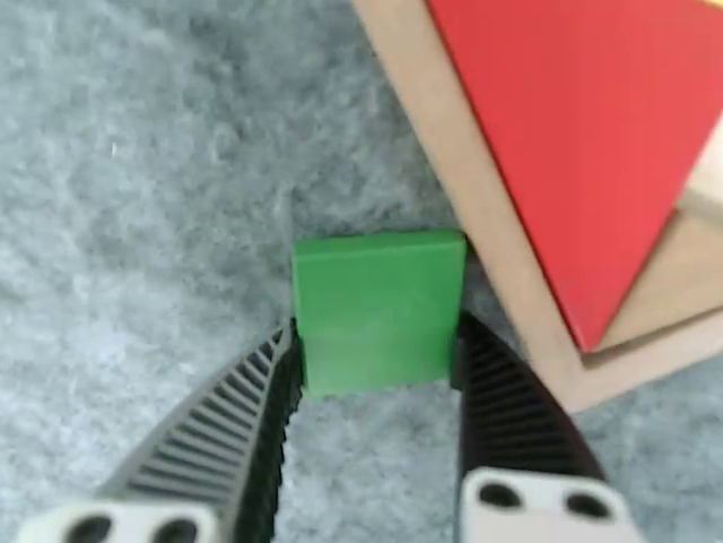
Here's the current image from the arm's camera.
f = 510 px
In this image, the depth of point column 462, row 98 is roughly 9 cm.
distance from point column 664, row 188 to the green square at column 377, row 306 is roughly 6 cm
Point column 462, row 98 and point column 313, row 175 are 3 cm apart.
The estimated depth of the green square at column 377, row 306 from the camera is 10 cm.
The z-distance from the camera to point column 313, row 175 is 10 cm.
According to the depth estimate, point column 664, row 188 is 10 cm from the camera.
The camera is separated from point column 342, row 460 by 13 cm.
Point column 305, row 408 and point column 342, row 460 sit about 2 cm from each other.
